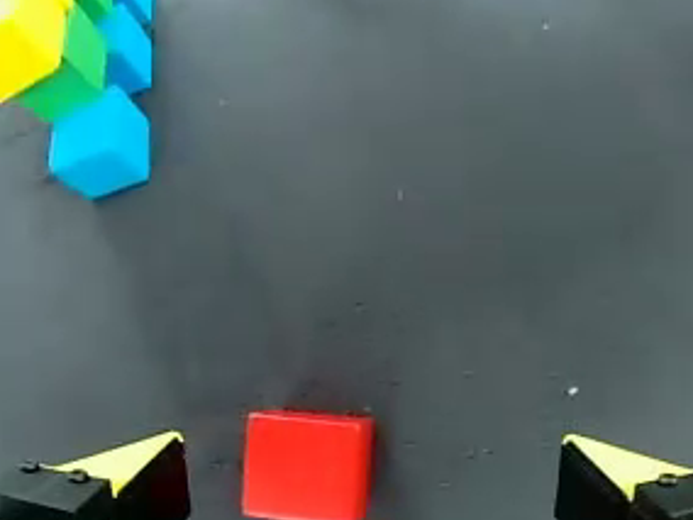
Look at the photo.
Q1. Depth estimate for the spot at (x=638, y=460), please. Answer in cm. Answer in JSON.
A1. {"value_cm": 8.5}

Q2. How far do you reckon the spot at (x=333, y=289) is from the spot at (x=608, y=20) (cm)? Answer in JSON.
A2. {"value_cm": 16.9}

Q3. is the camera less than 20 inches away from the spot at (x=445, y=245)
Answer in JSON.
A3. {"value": true}

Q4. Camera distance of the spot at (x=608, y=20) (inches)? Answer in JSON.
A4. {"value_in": 7.5}

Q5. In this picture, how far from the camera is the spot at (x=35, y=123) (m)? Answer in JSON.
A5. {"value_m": 0.219}

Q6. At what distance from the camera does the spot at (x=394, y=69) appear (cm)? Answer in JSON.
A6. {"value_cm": 19.5}

